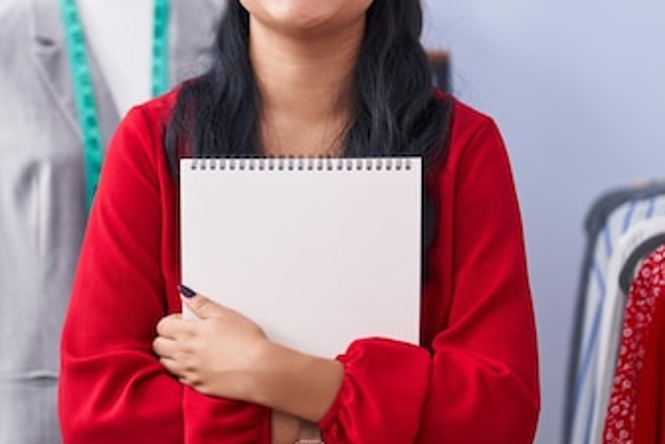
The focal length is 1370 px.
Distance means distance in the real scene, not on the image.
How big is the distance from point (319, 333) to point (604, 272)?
3.24 ft

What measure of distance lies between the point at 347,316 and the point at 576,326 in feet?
3.77

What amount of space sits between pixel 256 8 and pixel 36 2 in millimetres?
612

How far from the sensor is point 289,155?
1.23m

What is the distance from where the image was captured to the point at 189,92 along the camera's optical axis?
49.0 inches

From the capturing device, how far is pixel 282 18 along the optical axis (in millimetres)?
1155

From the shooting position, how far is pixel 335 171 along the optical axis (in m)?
1.14

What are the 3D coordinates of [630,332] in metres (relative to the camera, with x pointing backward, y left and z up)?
(-1.56, -0.33, -0.12)

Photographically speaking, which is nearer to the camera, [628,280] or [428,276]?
[428,276]

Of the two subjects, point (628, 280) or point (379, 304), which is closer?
point (379, 304)

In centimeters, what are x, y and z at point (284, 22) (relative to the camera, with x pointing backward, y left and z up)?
(-116, 4, 17)

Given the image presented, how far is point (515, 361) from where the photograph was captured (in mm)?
1154

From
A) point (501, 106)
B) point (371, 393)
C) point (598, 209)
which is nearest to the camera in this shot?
point (371, 393)

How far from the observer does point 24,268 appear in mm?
1666

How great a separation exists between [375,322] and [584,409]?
858 mm

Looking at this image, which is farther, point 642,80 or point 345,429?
point 642,80

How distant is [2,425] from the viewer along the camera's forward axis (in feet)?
5.51

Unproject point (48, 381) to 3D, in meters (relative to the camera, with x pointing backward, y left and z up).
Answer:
(-1.69, 0.35, -0.20)

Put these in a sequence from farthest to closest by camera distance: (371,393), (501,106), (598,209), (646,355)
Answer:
(501,106) → (598,209) → (646,355) → (371,393)

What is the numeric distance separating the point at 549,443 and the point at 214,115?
161 cm

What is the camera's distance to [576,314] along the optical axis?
2256mm

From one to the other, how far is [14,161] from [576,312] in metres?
1.01

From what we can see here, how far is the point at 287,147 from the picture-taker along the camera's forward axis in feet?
4.04
